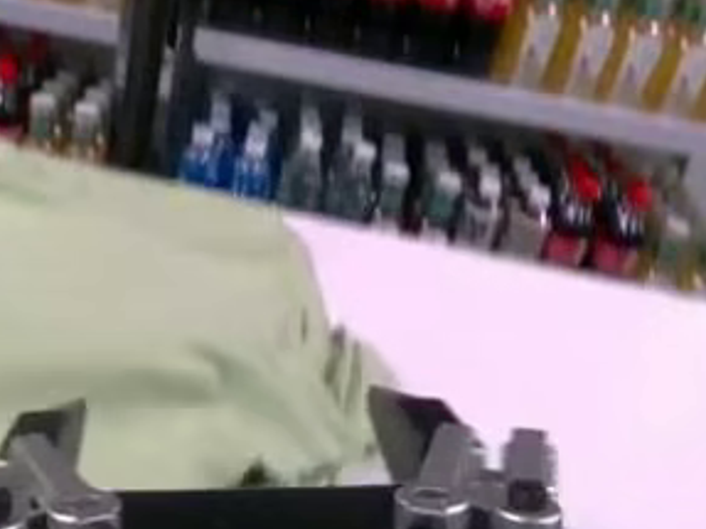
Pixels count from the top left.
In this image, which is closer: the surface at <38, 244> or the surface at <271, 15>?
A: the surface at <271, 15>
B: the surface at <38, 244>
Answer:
B
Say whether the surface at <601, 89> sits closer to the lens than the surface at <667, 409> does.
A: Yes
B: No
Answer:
B
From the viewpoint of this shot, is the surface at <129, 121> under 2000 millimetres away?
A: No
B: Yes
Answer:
B
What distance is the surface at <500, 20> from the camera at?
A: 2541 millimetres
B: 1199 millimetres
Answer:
B
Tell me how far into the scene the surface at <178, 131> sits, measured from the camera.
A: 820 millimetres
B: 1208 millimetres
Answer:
B
